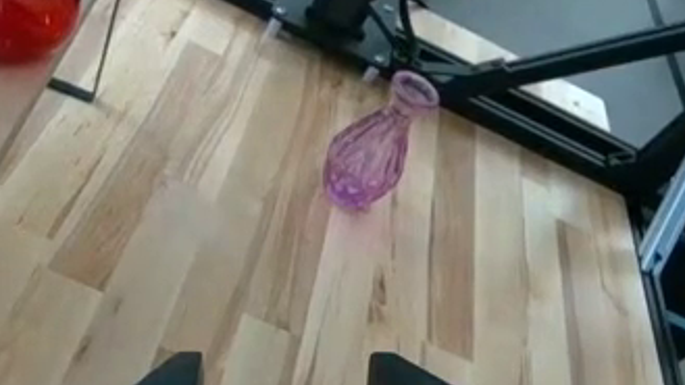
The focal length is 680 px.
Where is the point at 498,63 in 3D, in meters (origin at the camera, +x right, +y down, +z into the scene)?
(0.149, -0.125, 0.713)

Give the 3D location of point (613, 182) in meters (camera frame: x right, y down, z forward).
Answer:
(0.282, -0.008, 0.775)

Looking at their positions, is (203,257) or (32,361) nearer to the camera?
(32,361)

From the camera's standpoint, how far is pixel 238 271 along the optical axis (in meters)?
0.46

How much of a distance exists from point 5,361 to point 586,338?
46.2 cm

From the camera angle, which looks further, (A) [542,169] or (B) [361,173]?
(A) [542,169]

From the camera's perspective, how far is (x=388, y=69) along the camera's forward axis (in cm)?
70.6

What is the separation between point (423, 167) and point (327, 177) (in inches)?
4.84

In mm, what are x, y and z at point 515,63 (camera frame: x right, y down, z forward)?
(164, -123, 709)

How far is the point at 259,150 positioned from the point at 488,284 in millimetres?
219

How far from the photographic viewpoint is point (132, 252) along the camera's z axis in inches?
16.98

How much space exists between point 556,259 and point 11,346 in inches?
18.96

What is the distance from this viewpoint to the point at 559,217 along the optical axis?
69.9 centimetres

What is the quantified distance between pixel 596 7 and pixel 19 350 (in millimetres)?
3892

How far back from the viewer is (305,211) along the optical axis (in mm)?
535

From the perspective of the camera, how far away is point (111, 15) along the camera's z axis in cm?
58.7

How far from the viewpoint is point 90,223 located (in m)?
0.43

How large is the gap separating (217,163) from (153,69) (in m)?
0.11

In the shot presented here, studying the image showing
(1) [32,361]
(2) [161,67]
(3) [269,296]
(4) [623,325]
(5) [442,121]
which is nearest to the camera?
(1) [32,361]

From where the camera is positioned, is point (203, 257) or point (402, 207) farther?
point (402, 207)

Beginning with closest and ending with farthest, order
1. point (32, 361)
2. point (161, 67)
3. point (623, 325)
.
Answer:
1. point (32, 361)
2. point (161, 67)
3. point (623, 325)

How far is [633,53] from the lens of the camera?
676 millimetres

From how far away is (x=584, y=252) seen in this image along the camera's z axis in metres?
0.68
